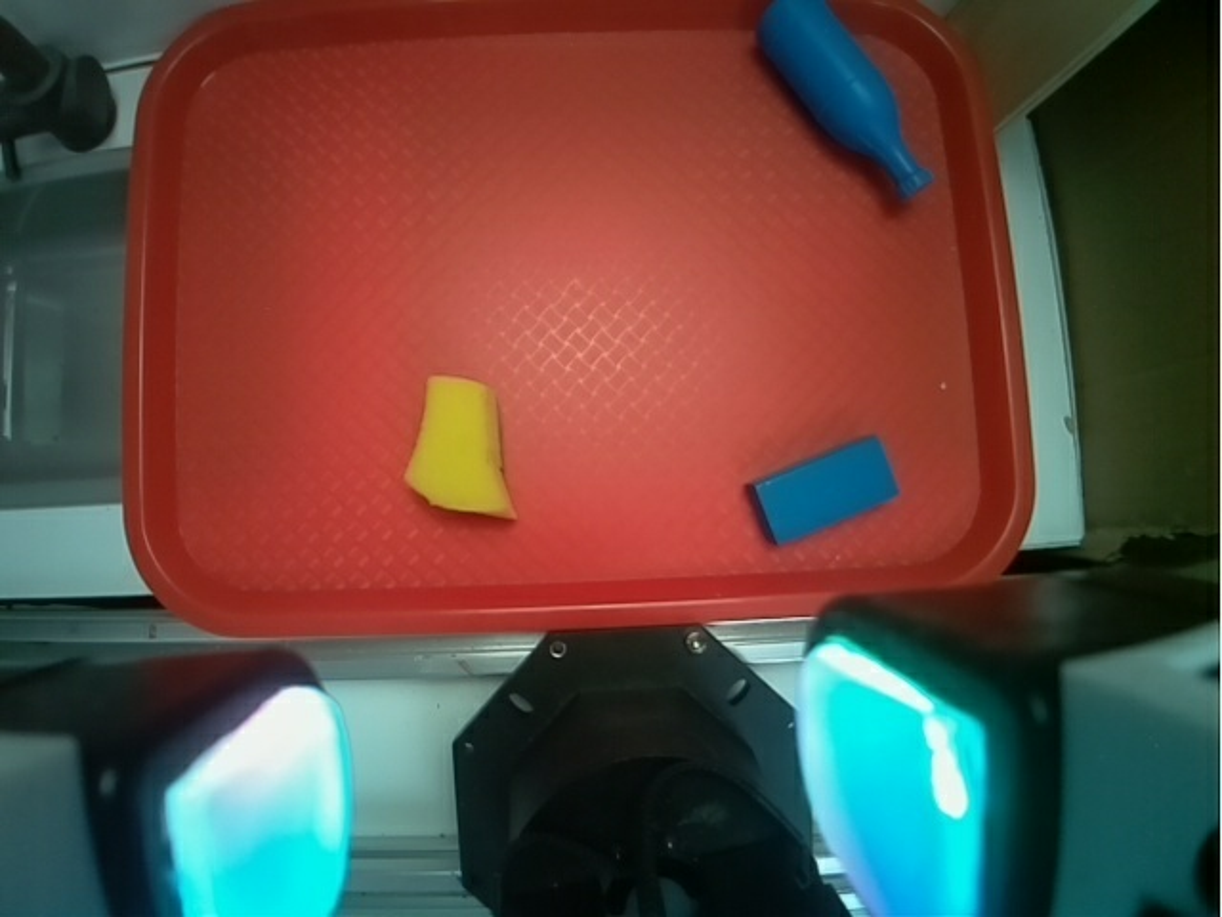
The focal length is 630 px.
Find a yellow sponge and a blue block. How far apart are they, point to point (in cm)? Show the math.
Yellow sponge: pixel (463, 447), depth ≈ 29.6 cm
Blue block: pixel (823, 491), depth ≈ 29.7 cm
Gap across the image ≈ 17.2 cm
Depth gap = 29.7 - 29.6 = 0.1 cm
Straight-line distance = √(gap across the image² + depth gap²) = √(17.2² + 0.1²) = 17.2 cm
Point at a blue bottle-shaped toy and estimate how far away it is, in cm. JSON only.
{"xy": [842, 86], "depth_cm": 29.2}
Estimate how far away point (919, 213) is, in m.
0.317
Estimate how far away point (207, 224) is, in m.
0.310
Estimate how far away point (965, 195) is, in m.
0.310
